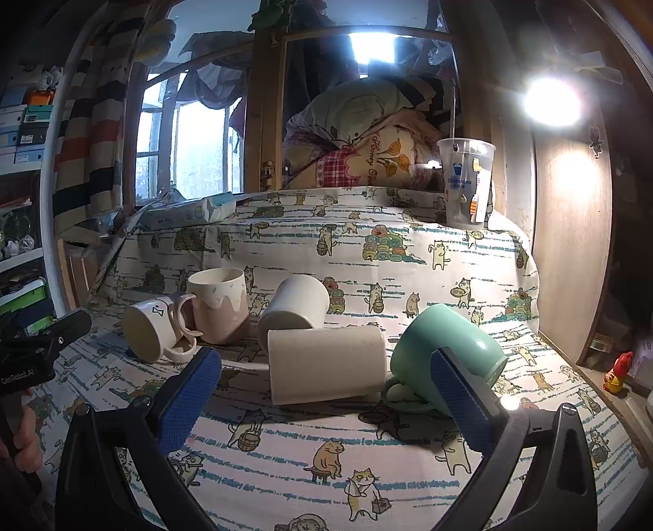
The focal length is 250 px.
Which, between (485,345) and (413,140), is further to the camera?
(413,140)

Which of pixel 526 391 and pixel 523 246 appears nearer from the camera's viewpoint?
pixel 526 391

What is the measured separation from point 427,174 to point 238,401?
2.096 feet

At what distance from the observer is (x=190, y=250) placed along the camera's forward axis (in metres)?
0.464

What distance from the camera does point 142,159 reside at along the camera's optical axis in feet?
3.407

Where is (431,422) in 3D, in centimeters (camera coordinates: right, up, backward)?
(9.5, -13.4, -18.7)

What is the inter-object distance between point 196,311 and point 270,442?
0.658 ft

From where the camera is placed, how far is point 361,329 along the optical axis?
0.220 metres

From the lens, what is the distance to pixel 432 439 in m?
0.167

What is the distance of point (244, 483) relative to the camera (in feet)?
0.425

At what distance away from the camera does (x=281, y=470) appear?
0.480 feet

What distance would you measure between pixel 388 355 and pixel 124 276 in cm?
60.5

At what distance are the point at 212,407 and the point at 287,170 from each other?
0.575 meters

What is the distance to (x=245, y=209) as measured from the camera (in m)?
0.548

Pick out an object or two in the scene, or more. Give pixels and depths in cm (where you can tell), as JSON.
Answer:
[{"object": "white cup", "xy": [294, 309], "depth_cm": 27.0}, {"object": "square cream cup", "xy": [327, 364], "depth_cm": 19.8}, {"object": "pink-and-cream mug", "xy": [218, 306], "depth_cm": 29.7}, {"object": "white mug", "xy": [149, 329], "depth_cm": 24.1}, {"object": "green mug", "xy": [446, 329], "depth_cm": 20.0}, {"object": "straw", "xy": [453, 112]}]

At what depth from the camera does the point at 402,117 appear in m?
0.530

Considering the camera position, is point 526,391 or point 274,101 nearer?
point 526,391

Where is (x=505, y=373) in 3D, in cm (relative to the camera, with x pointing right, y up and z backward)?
(22.8, -12.4, -24.3)
